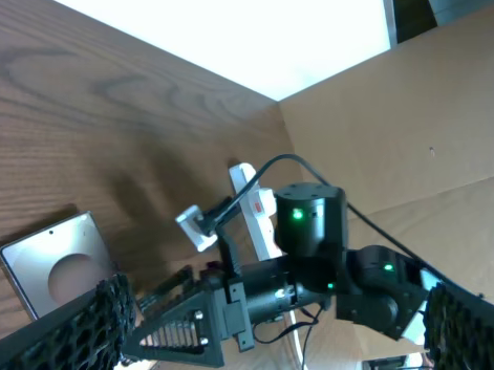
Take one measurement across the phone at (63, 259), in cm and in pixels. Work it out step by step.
Actual size ≈ 8.7 cm
Edges: (14, 285), (103, 240)
Size in pixels = √((103 - 14)² + (285 - 240)²) = 100 px
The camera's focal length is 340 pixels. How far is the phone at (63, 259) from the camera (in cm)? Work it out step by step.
Distance = focal length × actual size / size in pixels = 340 × 8.7 / 100 = 29.6 cm
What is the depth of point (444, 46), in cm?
87.9
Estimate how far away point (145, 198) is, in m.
0.42
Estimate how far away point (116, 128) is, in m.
0.41
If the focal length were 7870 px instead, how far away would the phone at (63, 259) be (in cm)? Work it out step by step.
Distance = focal length × actual size / size in pixels = 7870 × 8.7 / 100 = 684.7 cm
